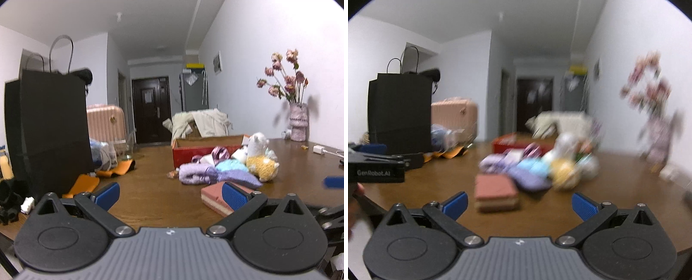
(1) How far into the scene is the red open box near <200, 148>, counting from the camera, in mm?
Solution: about 496 millimeters
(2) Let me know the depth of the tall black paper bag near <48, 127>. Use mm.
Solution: about 300 millimeters
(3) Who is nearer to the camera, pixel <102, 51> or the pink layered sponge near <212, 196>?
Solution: the pink layered sponge near <212, 196>
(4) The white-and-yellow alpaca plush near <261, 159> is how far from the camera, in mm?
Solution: about 374 millimeters
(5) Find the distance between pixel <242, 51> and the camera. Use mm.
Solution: about 1468 millimeters
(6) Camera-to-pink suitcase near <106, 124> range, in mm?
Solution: about 696 millimeters
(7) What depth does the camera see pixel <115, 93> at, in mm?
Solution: about 3261 millimeters
